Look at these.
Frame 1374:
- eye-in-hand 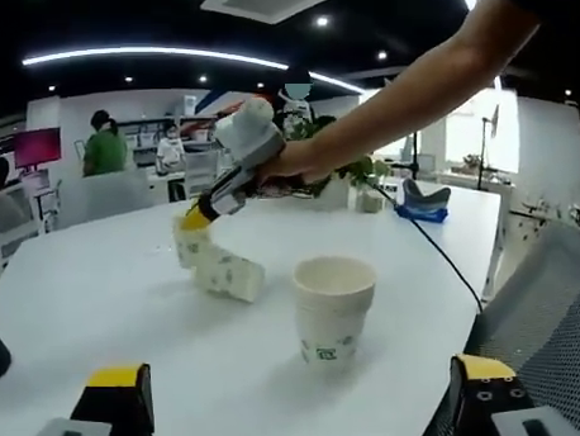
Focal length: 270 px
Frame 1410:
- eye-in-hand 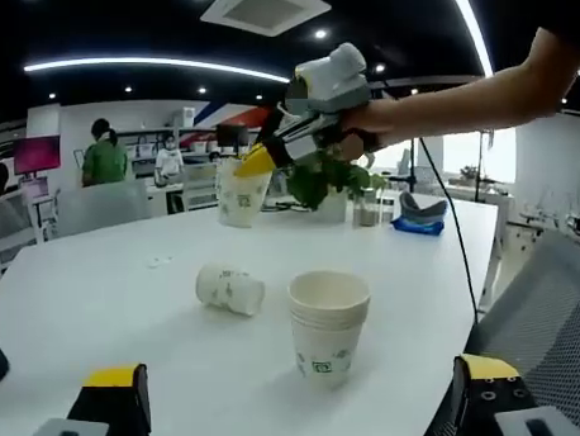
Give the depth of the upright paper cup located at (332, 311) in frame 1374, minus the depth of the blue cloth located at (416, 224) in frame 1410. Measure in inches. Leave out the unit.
-23.9

